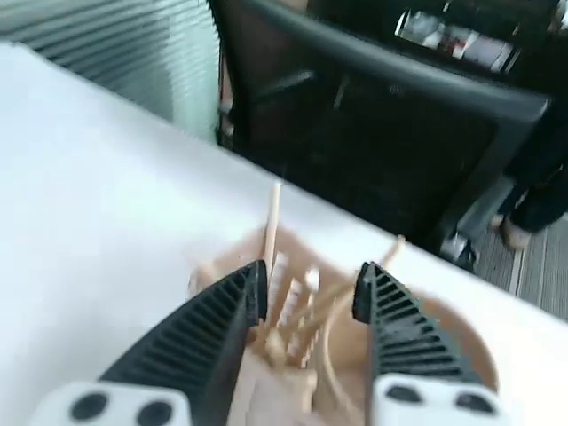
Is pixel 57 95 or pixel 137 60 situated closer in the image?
pixel 57 95

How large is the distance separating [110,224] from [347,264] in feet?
0.778

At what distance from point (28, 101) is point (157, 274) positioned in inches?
11.42

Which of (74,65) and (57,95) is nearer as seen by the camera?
(57,95)

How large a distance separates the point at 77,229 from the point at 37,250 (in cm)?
3.7

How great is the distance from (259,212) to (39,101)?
11.89 inches

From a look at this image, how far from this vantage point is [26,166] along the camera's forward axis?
416 mm

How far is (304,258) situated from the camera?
0.233 metres

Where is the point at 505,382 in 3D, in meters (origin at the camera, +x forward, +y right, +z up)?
(0.360, 0.192, -0.152)

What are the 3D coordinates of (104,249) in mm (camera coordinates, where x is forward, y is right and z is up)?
(372, -174, -34)

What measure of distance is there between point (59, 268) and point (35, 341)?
0.065 m

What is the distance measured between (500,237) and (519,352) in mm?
1185

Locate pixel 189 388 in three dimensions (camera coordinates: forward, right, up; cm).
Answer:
(8.1, -2.1, -3.5)

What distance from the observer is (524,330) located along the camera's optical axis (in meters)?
0.398

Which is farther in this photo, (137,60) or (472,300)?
(137,60)

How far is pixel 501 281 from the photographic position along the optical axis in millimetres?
1313

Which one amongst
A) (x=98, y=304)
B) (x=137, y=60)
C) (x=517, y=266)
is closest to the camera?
(x=98, y=304)

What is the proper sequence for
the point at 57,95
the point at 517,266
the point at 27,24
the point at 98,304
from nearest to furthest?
the point at 98,304 → the point at 57,95 → the point at 27,24 → the point at 517,266

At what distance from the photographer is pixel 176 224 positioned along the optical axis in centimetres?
40.3

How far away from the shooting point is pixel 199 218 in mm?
412

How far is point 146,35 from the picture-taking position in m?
0.855

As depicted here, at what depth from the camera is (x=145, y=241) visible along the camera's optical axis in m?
0.384

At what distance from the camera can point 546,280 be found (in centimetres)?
134.5
